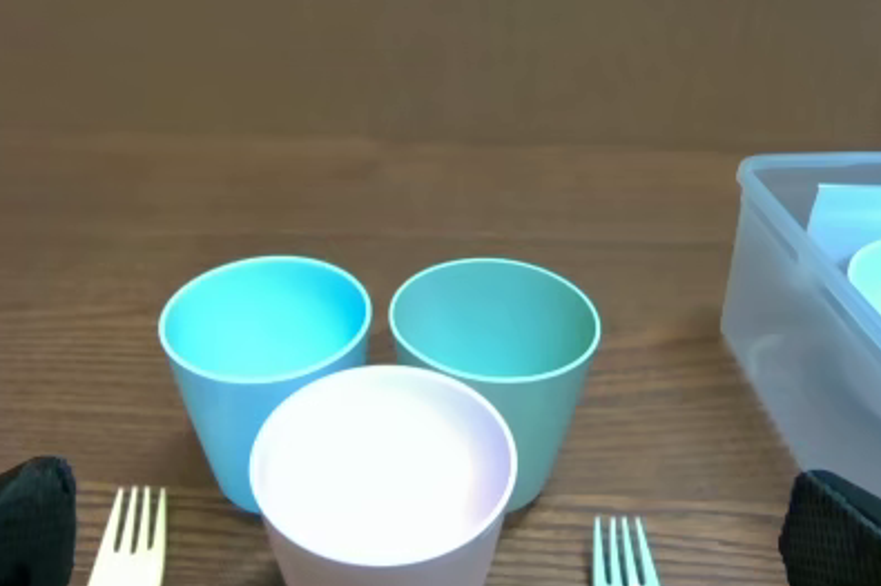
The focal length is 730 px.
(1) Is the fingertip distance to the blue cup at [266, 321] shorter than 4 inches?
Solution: No.
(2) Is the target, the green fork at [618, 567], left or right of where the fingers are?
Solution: Right.
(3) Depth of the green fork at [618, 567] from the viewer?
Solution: 10.6 inches.
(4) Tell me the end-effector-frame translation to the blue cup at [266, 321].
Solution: 2.8 inches left, 3.6 inches down, 7.3 inches forward.
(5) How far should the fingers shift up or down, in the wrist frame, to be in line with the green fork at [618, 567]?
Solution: 6.2 inches down.
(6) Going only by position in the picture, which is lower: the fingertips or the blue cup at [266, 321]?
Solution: The fingertips.
